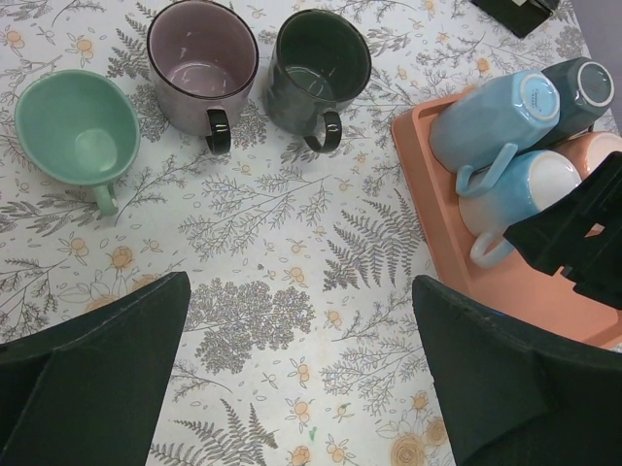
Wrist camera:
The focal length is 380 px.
[request] Is the tray at pixel [512, 288] less or more of a hazard to an arm working on the right side of the view than to one on the left?
[reply] More
[request] If the dark mug at pixel [321, 67] is dragged toward the white mug at pixel [540, 177], which side of the dark mug at pixel [321, 67] leads, left or right?
[reply] Right
[request] If fog creeps into the image from the bottom edge, which of the dark mug at pixel [321, 67] or the white mug at pixel [540, 177] is swallowed first?
[reply] The white mug
[request] Suppose the image is rotated 180 degrees. Which of the dark mug at pixel [321, 67] or the white mug at pixel [540, 177] would end up nearer the top edge?
[reply] The white mug
[request] Scanning the photo from the right edge inward, does the white mug at pixel [540, 177] show up later than the dark mug at pixel [321, 67]?
[reply] No
[request] If the goal is to get the tray at pixel [512, 288] farther from the photo's vertical midline, should I tap its left or right side?
[reply] Left
